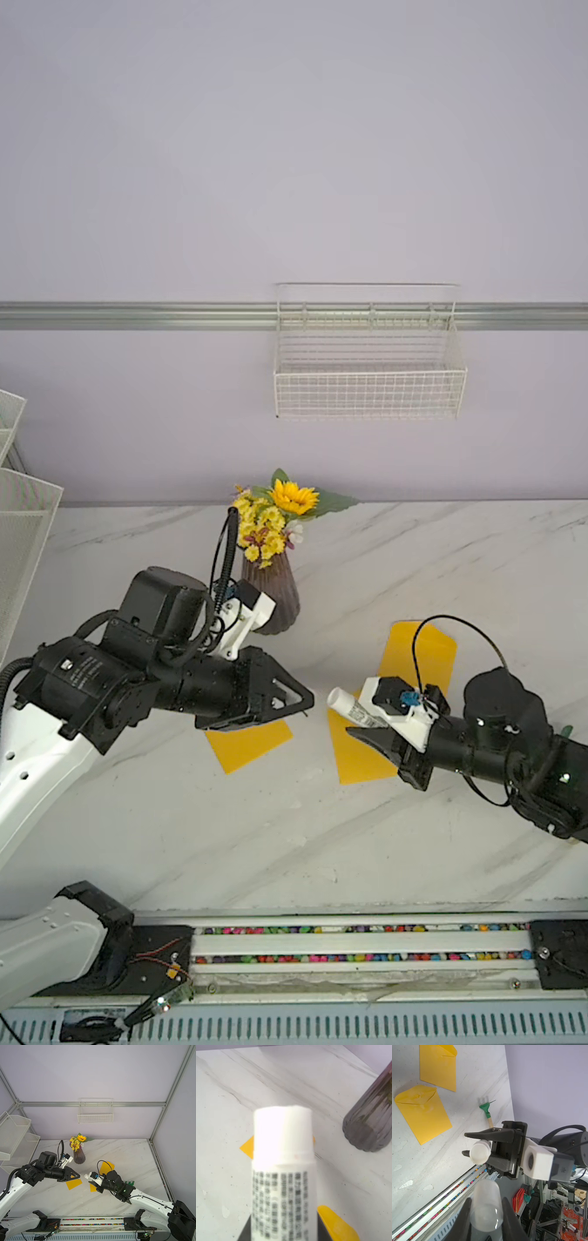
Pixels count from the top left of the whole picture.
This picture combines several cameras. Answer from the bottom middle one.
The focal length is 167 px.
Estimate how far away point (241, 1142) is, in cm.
33.8
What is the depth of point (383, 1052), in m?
0.605
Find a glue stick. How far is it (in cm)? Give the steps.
Position in the image: (283, 1182)
Endpoints: (252, 1189), (315, 1189)
Span in pixels = 315 - 252 = 63 px
Actual span ≈ 2.2 cm
Distance from the camera = focal length · actual span / span in pixels = 167 · 2.2 / 63 = 5.8 cm
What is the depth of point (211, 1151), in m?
0.315
